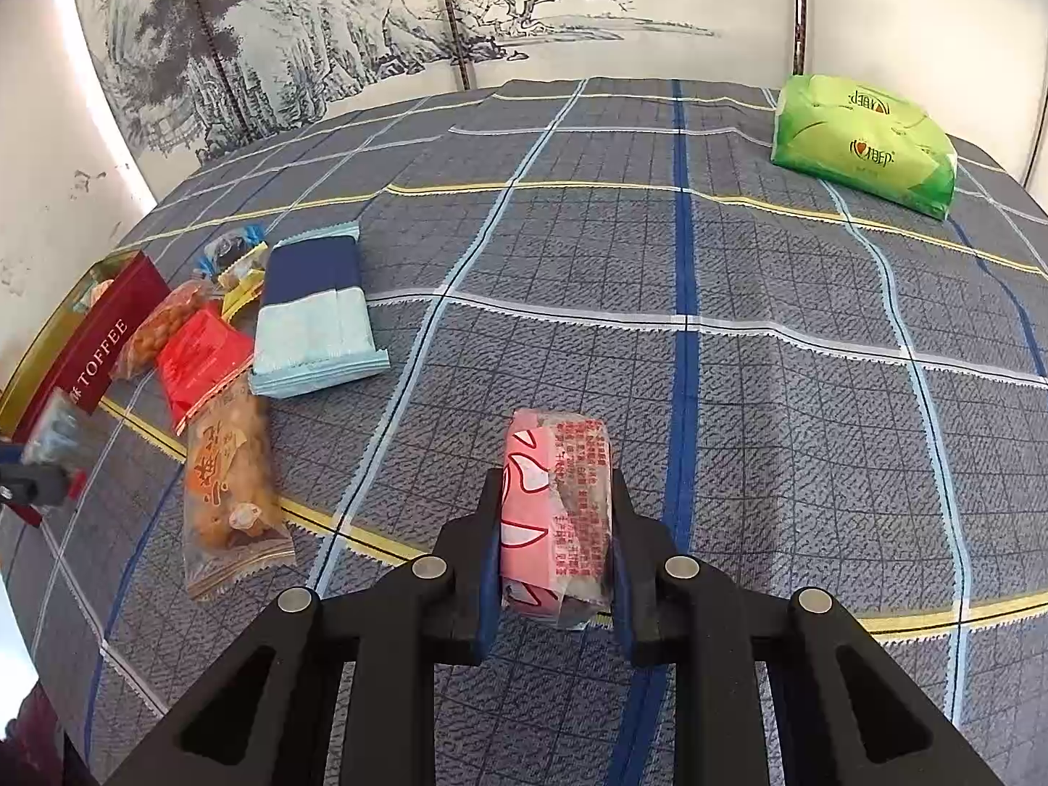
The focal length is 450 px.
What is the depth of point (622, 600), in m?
0.075
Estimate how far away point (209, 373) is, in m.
0.169
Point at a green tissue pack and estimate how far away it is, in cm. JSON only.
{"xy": [846, 132], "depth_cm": 20.8}
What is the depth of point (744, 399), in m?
0.144
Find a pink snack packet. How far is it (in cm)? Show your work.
Position in the image: (556, 478)
Endpoints: (501, 517), (611, 519)
Size in pixels = √((611 - 501)² + (519 - 517)²) = 110 px
Real size ≈ 2.4 cm
Depth = focal length · real size / size in pixels = 450 · 2.4 / 110 = 9.8 cm
